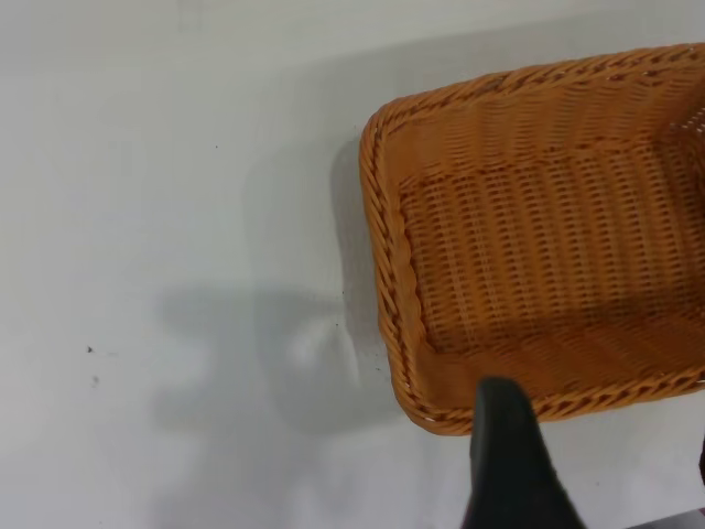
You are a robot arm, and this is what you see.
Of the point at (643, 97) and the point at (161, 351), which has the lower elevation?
point at (161, 351)

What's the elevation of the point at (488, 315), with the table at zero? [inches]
0.6

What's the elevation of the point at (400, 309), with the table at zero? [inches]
3.6

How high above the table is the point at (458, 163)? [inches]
0.8

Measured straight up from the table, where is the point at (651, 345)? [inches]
1.8

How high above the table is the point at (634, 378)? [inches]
3.2

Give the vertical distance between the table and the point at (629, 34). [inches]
0.0

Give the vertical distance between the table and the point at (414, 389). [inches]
3.8

